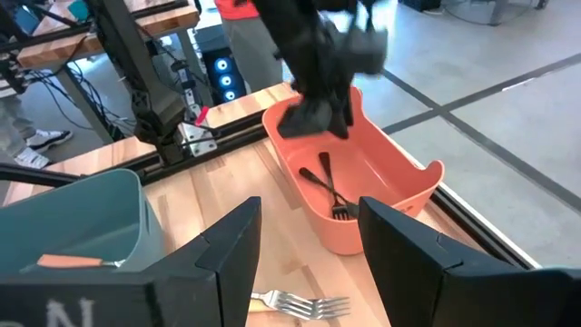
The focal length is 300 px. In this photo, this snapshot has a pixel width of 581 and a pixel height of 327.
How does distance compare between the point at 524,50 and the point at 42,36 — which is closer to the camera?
the point at 42,36

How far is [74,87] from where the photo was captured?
4.539 ft

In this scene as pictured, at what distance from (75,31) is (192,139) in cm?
116.8

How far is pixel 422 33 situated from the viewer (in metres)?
2.779

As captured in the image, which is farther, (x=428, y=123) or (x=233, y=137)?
(x=428, y=123)

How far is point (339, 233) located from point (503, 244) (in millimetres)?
233

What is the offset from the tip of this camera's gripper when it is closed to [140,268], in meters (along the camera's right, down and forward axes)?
(-0.197, 0.116, 0.260)

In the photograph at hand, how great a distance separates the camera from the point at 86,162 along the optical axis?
66.6 cm

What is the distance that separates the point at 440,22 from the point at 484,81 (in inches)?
44.58

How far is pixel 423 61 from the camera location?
2.416 m

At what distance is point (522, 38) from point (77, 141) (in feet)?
12.010

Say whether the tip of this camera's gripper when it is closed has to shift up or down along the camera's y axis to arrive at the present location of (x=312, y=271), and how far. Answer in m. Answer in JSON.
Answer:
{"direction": "down", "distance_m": 0.138}

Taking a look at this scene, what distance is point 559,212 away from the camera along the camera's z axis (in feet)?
4.385

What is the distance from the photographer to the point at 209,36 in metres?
2.041

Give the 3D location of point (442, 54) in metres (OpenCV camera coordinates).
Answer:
(1.282, -0.887, 2.446)

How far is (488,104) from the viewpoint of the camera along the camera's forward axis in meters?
1.927

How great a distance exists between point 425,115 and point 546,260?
1027 mm

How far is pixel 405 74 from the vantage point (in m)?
2.318

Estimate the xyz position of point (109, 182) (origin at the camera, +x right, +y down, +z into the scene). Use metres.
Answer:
(-0.278, 0.032, 0.455)

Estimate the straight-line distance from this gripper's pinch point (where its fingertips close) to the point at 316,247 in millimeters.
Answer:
359

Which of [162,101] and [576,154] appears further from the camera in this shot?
[576,154]

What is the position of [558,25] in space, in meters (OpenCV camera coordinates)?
(2.328, -1.166, 2.528)

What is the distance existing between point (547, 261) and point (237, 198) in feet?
4.496

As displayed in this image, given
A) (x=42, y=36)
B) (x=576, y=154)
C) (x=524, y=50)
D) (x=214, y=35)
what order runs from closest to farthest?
(x=42, y=36)
(x=576, y=154)
(x=214, y=35)
(x=524, y=50)

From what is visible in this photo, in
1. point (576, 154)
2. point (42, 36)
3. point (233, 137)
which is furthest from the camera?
point (576, 154)

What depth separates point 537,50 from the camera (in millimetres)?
2307

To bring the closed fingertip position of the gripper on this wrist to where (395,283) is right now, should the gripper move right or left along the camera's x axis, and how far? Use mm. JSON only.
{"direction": "right", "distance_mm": 19}
